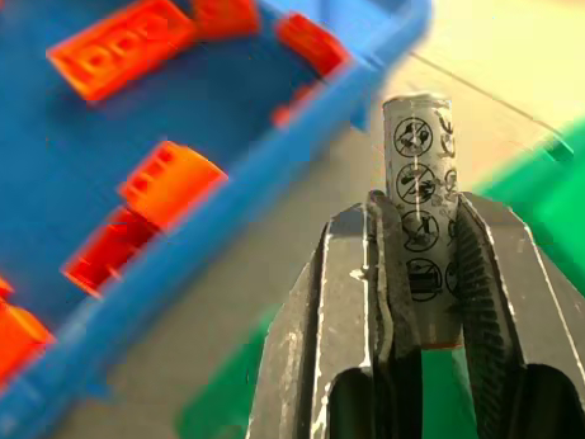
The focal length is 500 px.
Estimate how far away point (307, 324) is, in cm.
6.2
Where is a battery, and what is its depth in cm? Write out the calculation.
Position in the image: (419, 141)
Edges: (418, 94), (427, 346)
Size in the image = sqrt((427 - 418)^2 + (346 - 94)^2) = 252 px
Physical size ≈ 4.5 cm
Depth = focal length * physical size / size in the image = 500 * 4.5 / 252 = 8.9 cm
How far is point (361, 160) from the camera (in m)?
0.221
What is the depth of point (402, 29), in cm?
18.6
